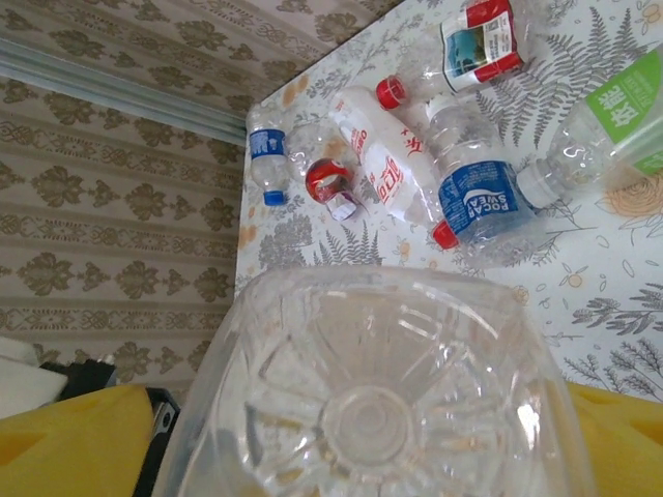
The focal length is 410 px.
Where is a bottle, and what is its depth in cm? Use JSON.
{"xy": [608, 140], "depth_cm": 24.5}
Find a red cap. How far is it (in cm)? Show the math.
Location: (390, 92)
Endpoints: (378, 101), (402, 84)
Size in the image = sqrt((402 - 378)**2 + (101 - 84)**2) = 29 px
Actual size ~ 3.0 cm
Distance = focal length * actual size / size in the image = 410 * 3.0 / 29 = 42.4 cm
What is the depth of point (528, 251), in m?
0.33
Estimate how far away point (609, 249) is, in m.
0.28
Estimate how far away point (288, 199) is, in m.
0.64
